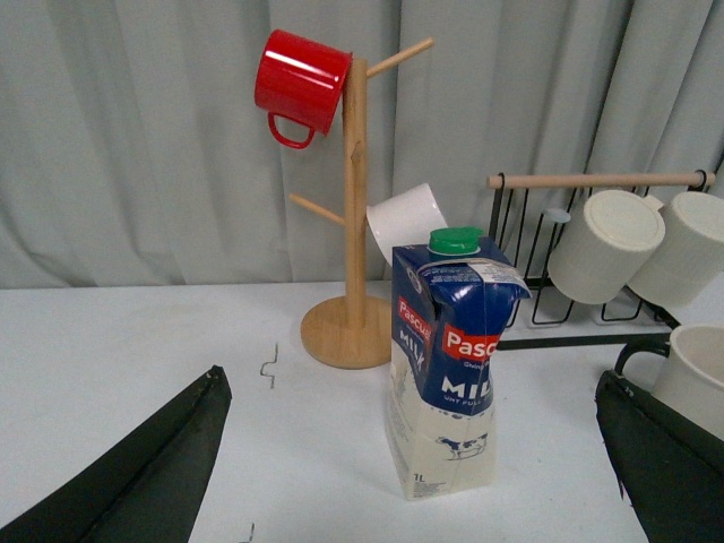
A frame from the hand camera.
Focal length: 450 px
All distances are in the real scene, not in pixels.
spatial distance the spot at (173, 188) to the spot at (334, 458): 13.5 in
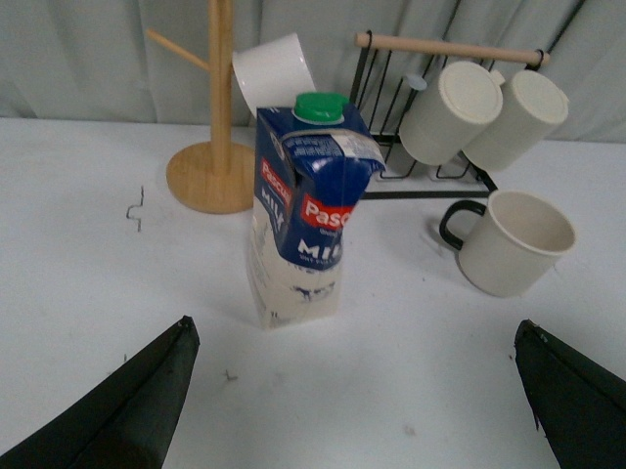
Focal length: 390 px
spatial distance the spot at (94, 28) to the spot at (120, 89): 2.9 in
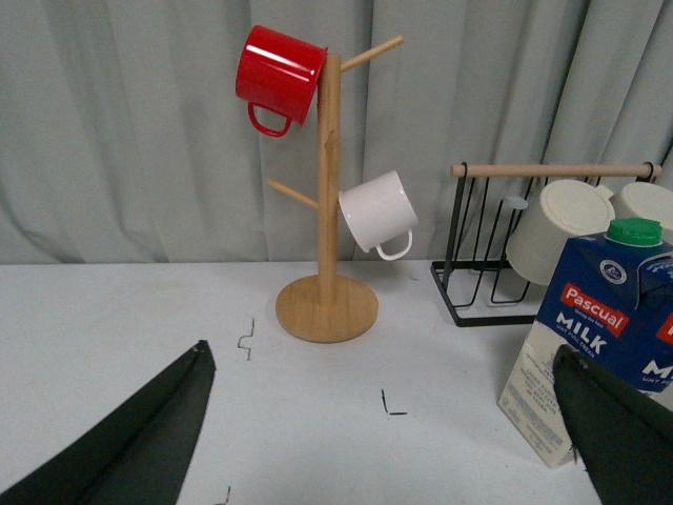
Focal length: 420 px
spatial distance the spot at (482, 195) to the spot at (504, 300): 5.4 in
